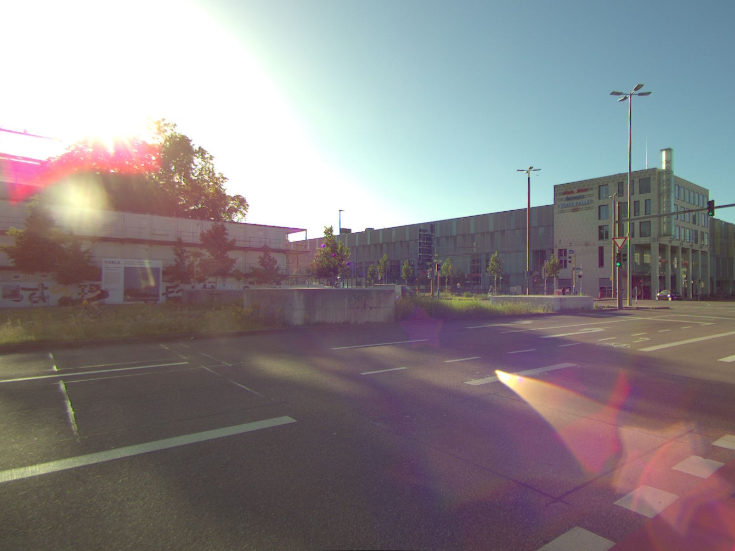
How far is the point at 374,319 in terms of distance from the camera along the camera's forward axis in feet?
48.1

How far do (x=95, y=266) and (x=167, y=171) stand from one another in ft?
55.4

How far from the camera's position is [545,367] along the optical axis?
7.82 metres

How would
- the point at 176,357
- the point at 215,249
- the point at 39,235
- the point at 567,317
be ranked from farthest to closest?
the point at 215,249, the point at 39,235, the point at 567,317, the point at 176,357

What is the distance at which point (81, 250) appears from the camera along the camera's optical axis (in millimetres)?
38395

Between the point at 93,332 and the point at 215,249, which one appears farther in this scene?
the point at 215,249

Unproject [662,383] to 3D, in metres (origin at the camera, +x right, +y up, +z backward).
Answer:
(4.42, -1.56, -6.71)

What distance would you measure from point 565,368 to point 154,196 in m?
53.8

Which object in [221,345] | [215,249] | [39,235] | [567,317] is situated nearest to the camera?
[221,345]

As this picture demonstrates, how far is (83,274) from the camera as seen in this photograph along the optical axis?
3862 cm

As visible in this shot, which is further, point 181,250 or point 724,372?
point 181,250

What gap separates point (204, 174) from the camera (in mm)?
57551

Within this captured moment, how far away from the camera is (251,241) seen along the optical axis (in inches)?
2042

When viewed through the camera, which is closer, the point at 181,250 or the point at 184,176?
the point at 181,250

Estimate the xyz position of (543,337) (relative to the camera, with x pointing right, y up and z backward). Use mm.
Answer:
(4721, -1590, -12034)

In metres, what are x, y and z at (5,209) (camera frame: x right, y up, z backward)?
(-30.28, 5.31, -38.36)

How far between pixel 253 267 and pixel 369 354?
4065cm

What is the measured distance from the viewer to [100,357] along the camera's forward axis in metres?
8.21

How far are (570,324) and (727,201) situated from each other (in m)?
15.8

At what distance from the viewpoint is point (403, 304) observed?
1643cm

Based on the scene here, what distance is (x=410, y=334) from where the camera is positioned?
12043 mm

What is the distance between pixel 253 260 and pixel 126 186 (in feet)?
76.2

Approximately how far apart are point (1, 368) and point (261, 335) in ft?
16.6
